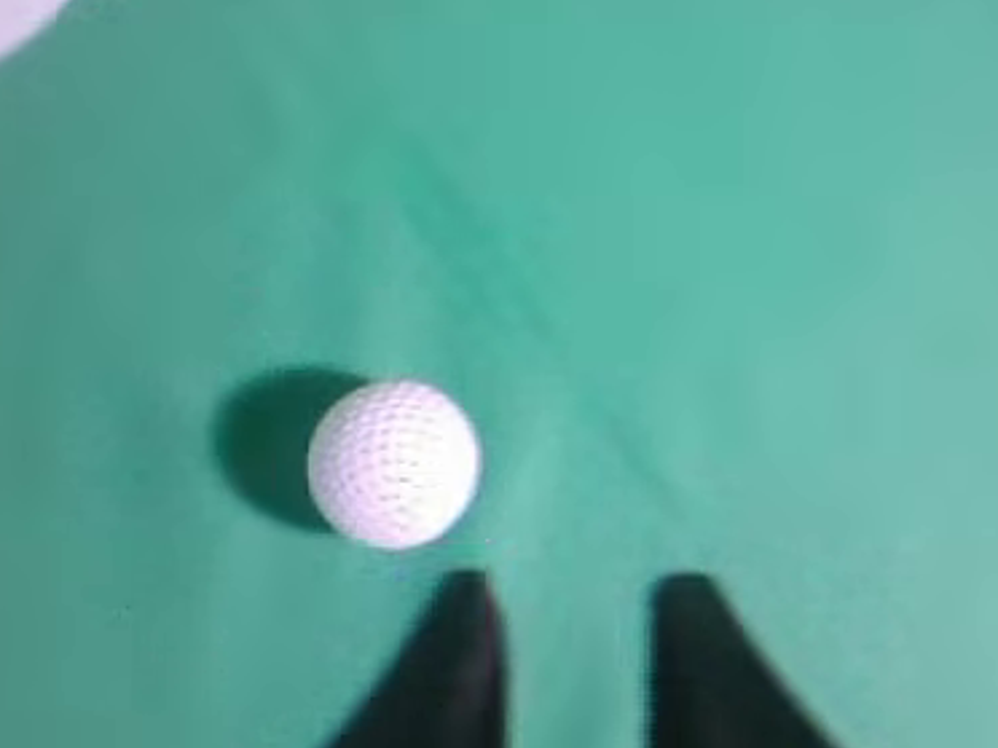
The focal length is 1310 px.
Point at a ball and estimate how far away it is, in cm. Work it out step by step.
Location: (395, 451)
Edges: (309, 465), (478, 465)
Size in pixels = 478 - 309 = 169 px
True size: about 4.1 cm
Distance from the camera = focal length * true size / size in pixels = 1310 * 4.1 / 169 = 31.8 cm
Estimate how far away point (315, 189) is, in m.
0.359
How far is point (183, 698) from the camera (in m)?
0.336
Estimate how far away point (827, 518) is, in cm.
35.2
